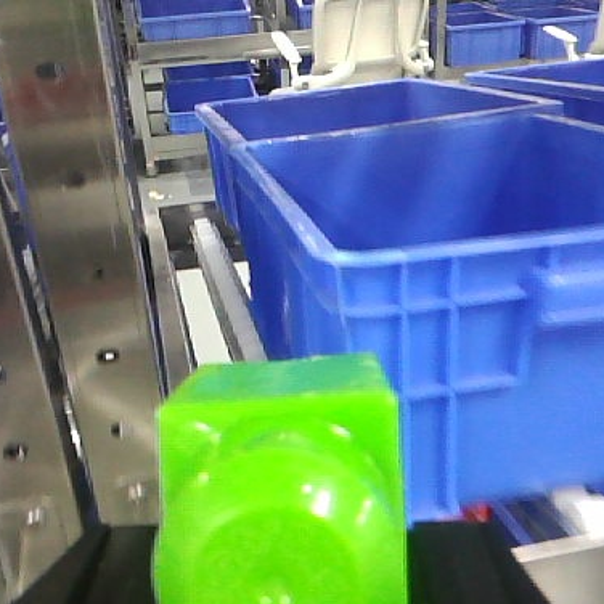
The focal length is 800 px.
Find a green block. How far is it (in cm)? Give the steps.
Location: (278, 566)
Opposite edges: (154, 568), (405, 562)
Apparent span = sqrt((405 - 154)^2 + (568 - 562)^2) = 251 px
Real span: about 2.8 cm
Distance from the camera = focal length * real span / apparent span = 800 * 2.8 / 251 = 8.9 cm
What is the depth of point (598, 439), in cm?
45.4
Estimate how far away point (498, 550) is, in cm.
9.9
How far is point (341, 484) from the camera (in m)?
0.086
